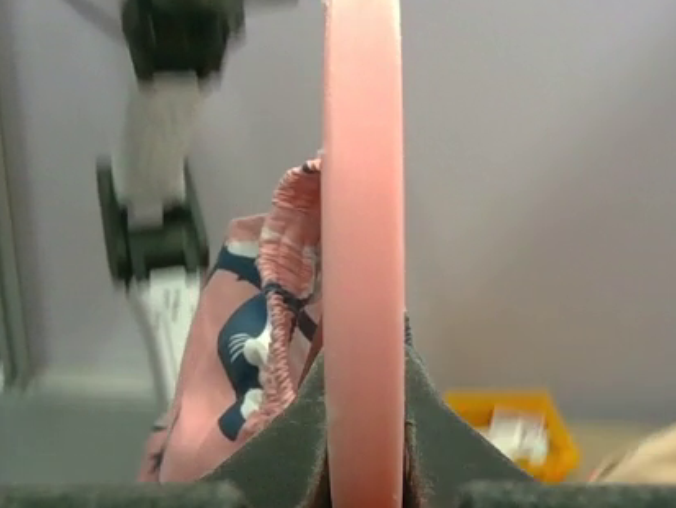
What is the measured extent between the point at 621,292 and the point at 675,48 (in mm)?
324

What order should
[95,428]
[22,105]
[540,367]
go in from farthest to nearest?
[540,367], [95,428], [22,105]

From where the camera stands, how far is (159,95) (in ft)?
1.879

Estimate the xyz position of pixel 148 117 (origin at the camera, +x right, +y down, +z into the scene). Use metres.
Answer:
(-0.154, -0.111, 0.595)

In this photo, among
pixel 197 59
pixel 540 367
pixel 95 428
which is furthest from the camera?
pixel 540 367

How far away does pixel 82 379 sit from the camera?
0.931 metres

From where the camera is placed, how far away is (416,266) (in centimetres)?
88.8

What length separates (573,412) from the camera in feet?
3.410

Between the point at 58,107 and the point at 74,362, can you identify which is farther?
the point at 74,362

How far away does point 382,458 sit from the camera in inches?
2.97

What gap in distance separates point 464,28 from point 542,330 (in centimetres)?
42.6

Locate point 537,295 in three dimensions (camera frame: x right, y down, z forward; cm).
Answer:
(26.3, 5.5, 92.0)

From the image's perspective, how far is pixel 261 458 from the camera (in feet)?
0.282

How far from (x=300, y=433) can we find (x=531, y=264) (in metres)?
0.839

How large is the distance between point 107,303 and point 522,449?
537 millimetres

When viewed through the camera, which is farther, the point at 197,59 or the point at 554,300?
the point at 554,300

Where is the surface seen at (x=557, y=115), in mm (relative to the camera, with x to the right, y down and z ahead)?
(245, -154, 788)

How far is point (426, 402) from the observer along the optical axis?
10.6cm

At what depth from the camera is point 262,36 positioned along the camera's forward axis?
0.739 m

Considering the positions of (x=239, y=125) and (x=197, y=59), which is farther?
(x=239, y=125)

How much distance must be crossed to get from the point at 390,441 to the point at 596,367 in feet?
3.280

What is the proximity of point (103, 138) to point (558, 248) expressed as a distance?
551 mm

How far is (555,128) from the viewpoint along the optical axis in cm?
79.8
